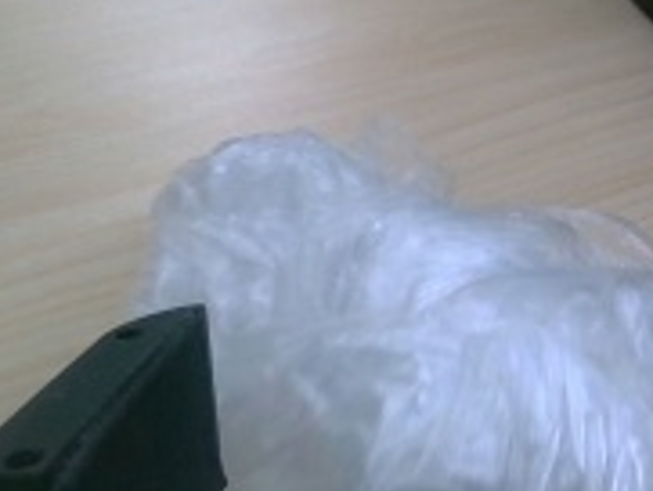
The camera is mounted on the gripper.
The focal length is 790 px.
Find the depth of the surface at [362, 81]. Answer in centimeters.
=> 28.6 centimeters.
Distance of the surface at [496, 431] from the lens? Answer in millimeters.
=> 117 millimeters.
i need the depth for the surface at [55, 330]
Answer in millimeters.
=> 205 millimeters.
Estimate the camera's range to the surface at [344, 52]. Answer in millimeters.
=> 297 millimeters.
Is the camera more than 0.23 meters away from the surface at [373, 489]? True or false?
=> False.
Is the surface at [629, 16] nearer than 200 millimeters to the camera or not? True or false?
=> False.
